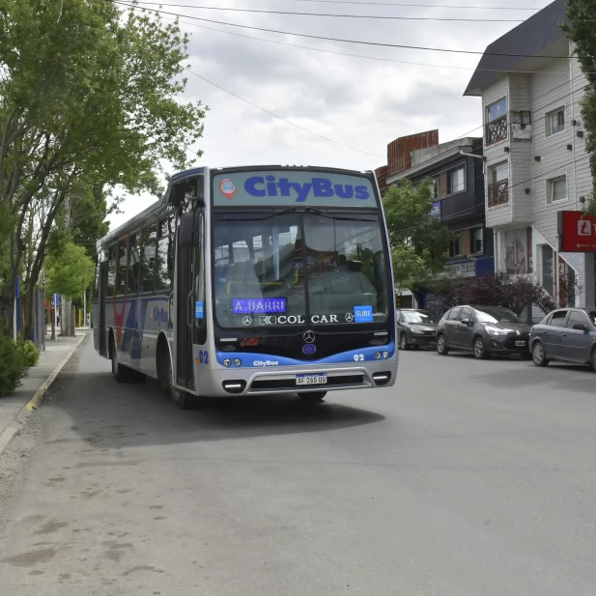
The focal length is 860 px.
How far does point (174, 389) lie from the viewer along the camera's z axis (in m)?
13.4

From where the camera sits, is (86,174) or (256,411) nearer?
(256,411)

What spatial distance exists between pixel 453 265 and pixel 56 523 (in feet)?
123

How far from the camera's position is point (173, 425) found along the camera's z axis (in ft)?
37.8

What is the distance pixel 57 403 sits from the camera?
592 inches

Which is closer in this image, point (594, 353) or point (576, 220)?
point (594, 353)

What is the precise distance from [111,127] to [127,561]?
1544 centimetres

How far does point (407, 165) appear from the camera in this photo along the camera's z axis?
5079 centimetres

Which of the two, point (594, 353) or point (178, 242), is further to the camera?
point (594, 353)

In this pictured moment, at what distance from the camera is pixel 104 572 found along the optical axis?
5077mm

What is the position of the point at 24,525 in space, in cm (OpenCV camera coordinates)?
(-202, 169, 633)

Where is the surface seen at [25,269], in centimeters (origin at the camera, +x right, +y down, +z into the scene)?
(-1044, -111, 3282)

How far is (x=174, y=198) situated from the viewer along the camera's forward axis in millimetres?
12692

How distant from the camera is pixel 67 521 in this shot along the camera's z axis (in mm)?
6391

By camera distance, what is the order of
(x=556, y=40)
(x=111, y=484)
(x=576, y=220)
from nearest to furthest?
1. (x=111, y=484)
2. (x=576, y=220)
3. (x=556, y=40)

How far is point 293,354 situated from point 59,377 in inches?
456

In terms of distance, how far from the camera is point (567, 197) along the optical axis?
3290cm

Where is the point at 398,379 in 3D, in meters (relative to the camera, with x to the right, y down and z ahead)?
(2.09, 1.69, 18.00)

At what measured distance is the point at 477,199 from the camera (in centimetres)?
3967

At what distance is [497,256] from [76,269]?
813 inches

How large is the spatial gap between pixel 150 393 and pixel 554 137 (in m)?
23.3

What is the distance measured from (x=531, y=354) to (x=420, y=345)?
30.9 feet

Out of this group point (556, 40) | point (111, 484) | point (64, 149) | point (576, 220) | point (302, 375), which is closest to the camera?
point (111, 484)
